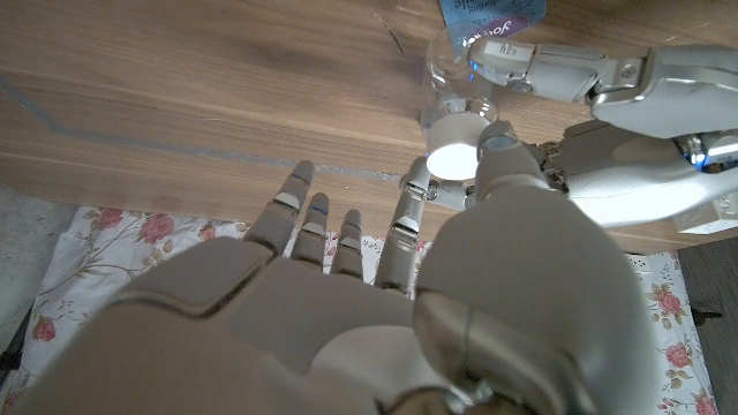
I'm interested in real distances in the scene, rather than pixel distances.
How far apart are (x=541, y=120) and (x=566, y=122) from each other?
1.18 inches

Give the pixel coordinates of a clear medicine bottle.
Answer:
(444,67)

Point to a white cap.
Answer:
(452,156)

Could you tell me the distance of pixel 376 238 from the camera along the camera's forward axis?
64.2 cm

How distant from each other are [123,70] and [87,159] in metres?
0.224

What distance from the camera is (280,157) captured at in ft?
1.162

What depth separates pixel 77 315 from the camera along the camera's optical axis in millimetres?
463

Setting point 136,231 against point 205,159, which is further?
point 136,231

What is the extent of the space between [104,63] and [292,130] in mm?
169

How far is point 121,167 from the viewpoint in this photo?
38.5 cm

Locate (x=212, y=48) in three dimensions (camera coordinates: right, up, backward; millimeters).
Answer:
(-138, 133, -220)

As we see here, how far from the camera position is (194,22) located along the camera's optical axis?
7.93 inches

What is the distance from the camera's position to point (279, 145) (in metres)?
0.334

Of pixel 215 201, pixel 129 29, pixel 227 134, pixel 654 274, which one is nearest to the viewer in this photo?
pixel 129 29

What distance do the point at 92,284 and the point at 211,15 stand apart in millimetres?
561

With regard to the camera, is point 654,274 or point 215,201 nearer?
point 215,201

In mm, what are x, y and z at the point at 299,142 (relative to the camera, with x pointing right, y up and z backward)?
(-95, 87, -327)

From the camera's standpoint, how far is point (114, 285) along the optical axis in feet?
1.610

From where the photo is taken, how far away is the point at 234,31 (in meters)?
0.207
